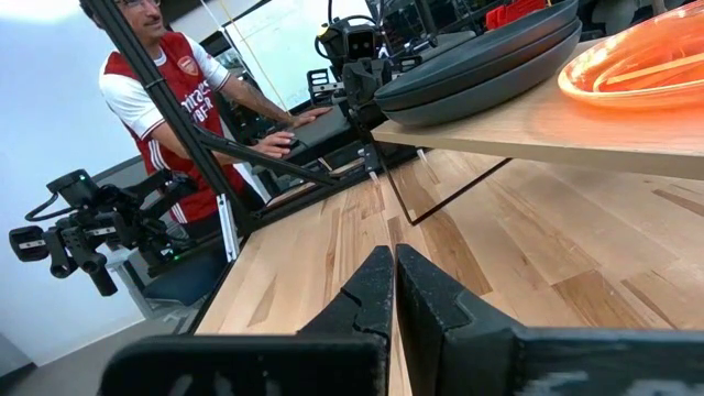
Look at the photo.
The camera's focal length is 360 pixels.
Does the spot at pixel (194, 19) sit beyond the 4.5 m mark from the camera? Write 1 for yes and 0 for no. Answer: 0
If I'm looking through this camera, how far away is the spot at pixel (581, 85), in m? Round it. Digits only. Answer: 0.23
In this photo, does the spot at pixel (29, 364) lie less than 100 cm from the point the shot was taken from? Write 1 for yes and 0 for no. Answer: 0
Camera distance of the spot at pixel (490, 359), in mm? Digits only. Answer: 44
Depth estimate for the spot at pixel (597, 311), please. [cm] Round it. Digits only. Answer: 26
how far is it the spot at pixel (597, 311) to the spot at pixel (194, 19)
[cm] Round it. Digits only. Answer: 419
